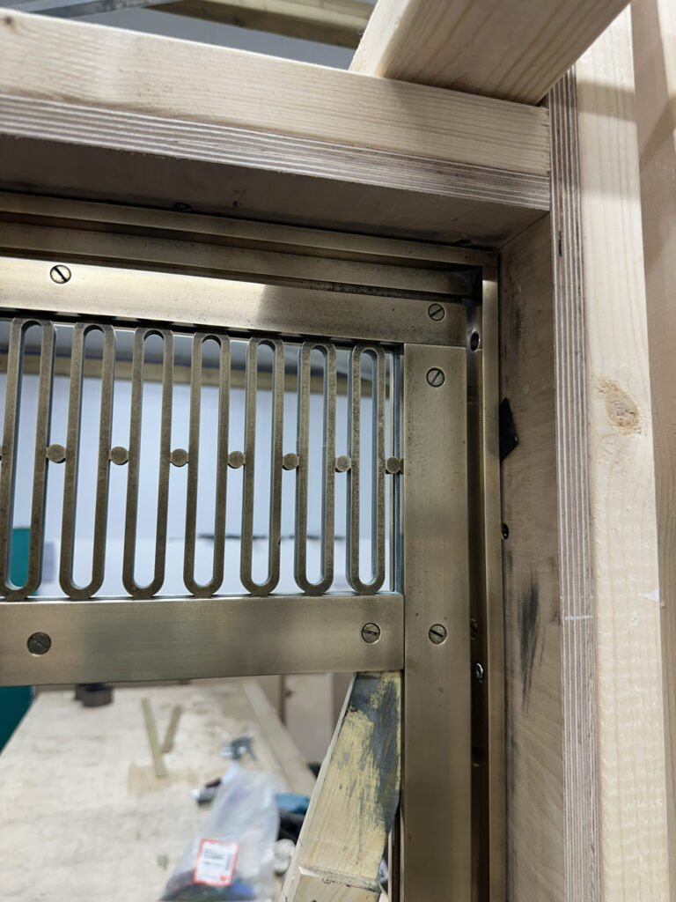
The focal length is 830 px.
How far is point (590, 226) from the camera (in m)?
0.434
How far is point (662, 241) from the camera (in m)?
0.480
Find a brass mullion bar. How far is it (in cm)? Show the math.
Location: (75, 461)
Endpoints: (80, 599), (94, 326)
Size in pixels = sqrt((94 - 80)^2 + (599 - 326)^2) = 273 px
Actual size: about 14.5 cm
Depth = focal length * actual size / size in pixels = 830 * 14.5 / 273 = 44.1 cm
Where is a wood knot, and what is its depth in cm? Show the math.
Location: (621, 408)
Endpoints: (603, 379), (636, 433)
Size in pixels = sqrt((636 - 603)^2 + (433 - 379)^2) = 63 px
Actual size: about 3.3 cm
Depth = focal length * actual size / size in pixels = 830 * 3.3 / 63 = 43.5 cm
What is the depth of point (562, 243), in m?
0.433
